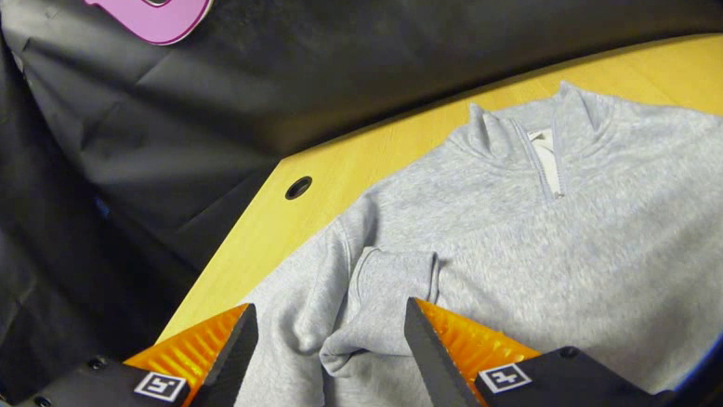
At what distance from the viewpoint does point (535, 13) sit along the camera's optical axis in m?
0.250

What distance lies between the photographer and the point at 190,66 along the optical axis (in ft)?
1.304

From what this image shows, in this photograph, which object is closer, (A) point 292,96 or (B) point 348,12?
(B) point 348,12

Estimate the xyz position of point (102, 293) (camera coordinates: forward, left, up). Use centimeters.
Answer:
(44.5, 56.1, -24.5)

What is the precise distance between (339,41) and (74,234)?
729 mm

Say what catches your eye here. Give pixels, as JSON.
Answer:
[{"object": "sweatshirt", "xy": [569, 251]}]

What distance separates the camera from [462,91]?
1.245 ft

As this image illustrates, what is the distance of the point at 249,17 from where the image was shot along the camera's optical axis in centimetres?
32.9

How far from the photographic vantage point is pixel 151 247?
0.631 meters

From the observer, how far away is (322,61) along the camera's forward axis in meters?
0.379

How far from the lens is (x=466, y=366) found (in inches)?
3.42

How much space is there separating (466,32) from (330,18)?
0.180 m

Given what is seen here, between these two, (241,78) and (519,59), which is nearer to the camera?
(519,59)

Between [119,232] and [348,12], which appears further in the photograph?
[119,232]

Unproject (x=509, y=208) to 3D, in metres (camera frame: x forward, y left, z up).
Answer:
(0.213, -0.116, -0.006)

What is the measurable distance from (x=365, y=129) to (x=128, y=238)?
66.6 centimetres

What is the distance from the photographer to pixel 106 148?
0.505m

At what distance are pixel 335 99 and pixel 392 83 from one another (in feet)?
0.312
